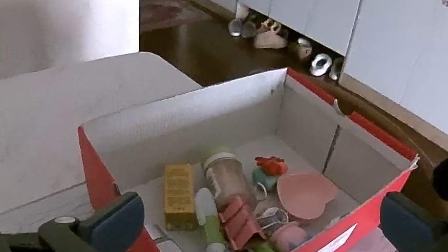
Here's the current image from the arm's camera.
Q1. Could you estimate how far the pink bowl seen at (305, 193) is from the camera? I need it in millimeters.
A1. 421 millimeters

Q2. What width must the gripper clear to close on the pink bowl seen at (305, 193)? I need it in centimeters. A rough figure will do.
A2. 6 centimeters

